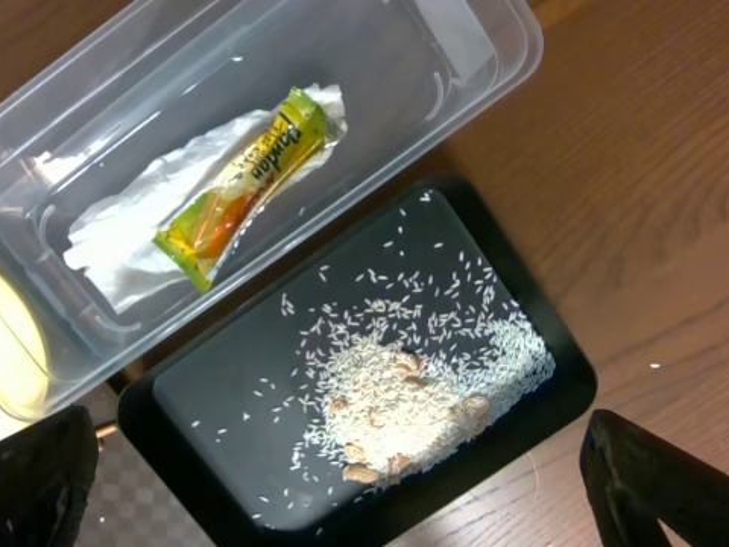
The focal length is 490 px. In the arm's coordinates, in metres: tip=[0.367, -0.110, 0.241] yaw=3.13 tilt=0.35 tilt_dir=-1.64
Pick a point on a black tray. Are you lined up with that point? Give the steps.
Black tray: at (224, 473)
Where the gripper would land: (327, 292)
Offset right in the image ~ -0.074 m
Offset up in the image ~ -0.135 m
Image right, in the arm's axes = (cos(yaw), sin(yaw)) = (cos(3.13), sin(3.13)) = (-1.000, 0.012)
Image up, in the arm's axes = (-sin(yaw), cos(yaw)) = (-0.012, -1.000)
Move = offset right * image right + offset up * image up = -0.074 * (-1.000, 0.012) + (-0.135) * (-0.012, -1.000) = (0.076, 0.134) m
Goal = tip + move = (0.367, -0.110) + (0.076, 0.134) = (0.443, 0.024) m
Length of the move = sqrt(0.076**2 + 0.134**2) = 0.154 m
Lined up (within 0.02 m)? 0.154 >= 0.02, so no
